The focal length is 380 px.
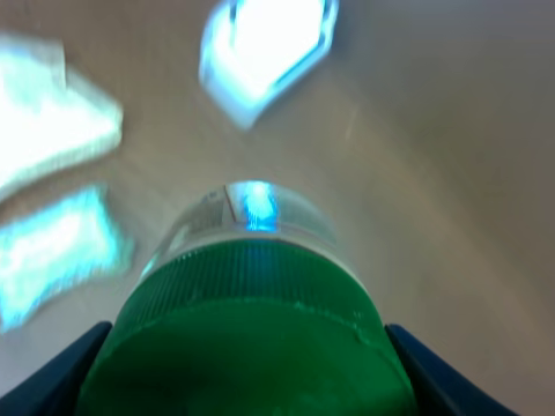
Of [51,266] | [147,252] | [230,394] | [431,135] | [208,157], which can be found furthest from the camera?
[431,135]

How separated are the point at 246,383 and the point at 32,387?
3.5 cm

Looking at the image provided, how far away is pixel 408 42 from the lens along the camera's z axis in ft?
1.254

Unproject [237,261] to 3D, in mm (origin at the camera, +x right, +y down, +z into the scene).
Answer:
(-8, 10, 73)

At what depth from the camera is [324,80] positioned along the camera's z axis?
45.6cm

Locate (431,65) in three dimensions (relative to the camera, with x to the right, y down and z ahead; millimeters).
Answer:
(153, -142, 379)

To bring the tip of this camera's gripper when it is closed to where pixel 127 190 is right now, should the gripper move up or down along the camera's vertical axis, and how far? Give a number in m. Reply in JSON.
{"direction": "up", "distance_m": 0.053}

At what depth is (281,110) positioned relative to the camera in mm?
434

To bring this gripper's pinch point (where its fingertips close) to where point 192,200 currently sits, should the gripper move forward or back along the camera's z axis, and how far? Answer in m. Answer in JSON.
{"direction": "forward", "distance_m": 0.291}

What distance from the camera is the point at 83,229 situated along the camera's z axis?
1.079ft

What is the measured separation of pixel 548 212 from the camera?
1.270 feet

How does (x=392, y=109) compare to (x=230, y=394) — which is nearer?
(x=230, y=394)

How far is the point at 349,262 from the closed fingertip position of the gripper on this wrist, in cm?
32.6

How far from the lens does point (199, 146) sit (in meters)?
0.401

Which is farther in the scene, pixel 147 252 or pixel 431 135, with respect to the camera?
pixel 431 135

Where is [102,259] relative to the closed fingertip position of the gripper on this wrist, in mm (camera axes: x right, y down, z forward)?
(-150, 11, 228)

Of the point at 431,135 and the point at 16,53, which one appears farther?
the point at 431,135

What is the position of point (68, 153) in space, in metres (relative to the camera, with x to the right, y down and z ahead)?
(-0.197, -0.052, 0.343)

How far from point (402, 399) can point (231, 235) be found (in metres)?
0.046

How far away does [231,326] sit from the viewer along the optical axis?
0.063 meters

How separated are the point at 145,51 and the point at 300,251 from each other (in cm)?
40.9

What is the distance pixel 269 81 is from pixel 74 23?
23.4 cm

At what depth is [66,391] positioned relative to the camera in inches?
2.44

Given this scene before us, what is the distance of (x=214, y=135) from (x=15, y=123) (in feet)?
0.615

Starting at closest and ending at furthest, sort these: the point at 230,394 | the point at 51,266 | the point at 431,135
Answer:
the point at 230,394 → the point at 51,266 → the point at 431,135

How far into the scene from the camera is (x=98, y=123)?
0.360 meters

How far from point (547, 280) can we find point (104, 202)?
0.484 m
